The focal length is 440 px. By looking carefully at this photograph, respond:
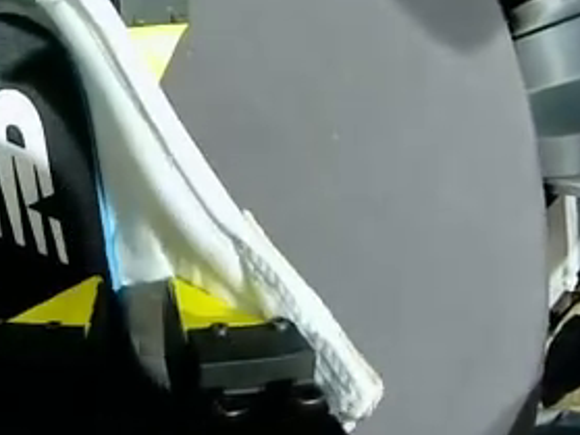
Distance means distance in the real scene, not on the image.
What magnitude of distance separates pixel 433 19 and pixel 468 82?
4.7cm

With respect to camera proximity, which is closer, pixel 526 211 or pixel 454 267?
pixel 454 267

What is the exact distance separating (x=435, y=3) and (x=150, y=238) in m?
0.239

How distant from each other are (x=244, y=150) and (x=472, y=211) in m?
0.166

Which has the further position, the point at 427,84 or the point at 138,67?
the point at 427,84

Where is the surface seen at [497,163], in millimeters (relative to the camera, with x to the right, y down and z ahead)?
(149, -29, 285)

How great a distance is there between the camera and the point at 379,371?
238mm

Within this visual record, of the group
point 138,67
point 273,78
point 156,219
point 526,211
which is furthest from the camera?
point 526,211

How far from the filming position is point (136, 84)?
83mm

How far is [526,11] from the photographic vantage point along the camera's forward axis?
2.008 ft

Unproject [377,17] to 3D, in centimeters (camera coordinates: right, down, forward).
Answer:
(5.4, -10.5, 22.5)

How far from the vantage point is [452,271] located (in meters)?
0.263

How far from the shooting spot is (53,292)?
12.3 centimetres

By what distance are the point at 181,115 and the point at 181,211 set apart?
84 mm

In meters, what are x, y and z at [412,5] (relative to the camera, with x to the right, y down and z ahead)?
(0.082, -0.121, 0.240)

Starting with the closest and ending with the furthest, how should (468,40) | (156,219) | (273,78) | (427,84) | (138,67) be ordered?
1. (138,67)
2. (156,219)
3. (273,78)
4. (427,84)
5. (468,40)

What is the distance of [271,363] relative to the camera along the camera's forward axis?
0.255ft

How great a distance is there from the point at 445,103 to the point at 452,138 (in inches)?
0.84

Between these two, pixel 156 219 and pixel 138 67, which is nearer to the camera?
pixel 138 67

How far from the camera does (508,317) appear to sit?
306 mm

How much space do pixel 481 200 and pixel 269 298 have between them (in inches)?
8.80

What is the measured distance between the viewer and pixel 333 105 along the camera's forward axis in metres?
0.210

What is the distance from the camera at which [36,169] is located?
0.116 m
